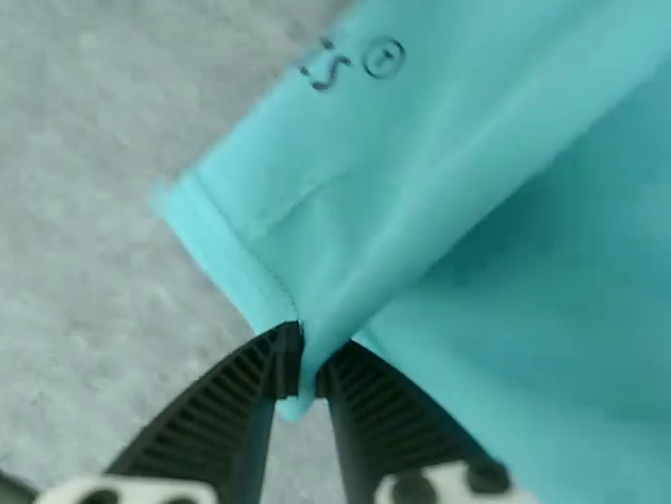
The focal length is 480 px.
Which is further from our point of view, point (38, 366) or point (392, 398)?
point (38, 366)

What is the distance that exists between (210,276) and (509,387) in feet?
0.34

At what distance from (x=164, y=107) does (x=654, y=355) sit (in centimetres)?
17.2

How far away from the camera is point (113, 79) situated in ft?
0.58

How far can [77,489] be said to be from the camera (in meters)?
0.07

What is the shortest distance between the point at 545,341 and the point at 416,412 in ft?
0.20

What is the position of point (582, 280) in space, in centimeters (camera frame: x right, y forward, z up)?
(6.8, 13.3, -0.8)

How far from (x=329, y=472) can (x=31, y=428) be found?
0.414 feet

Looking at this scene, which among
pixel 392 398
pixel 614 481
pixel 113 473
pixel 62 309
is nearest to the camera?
pixel 113 473

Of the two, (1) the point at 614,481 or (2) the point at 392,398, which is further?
(1) the point at 614,481

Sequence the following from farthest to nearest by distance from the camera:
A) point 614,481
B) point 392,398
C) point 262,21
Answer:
point 262,21, point 614,481, point 392,398

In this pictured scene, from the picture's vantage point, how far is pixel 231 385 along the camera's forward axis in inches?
4.01

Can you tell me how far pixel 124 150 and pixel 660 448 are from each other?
0.636ft

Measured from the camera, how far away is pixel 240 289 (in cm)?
15.5

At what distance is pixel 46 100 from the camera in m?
0.18

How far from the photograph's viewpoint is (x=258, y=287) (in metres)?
0.15

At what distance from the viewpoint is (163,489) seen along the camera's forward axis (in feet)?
0.24

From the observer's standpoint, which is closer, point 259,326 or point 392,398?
point 392,398

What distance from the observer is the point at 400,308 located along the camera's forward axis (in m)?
0.14

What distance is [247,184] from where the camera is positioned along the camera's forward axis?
0.497 feet

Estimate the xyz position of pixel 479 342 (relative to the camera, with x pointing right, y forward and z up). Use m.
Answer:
(0.042, 0.140, -0.026)

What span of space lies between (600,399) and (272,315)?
0.317 ft

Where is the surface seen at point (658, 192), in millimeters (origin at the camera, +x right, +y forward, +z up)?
(84, 126, 15)
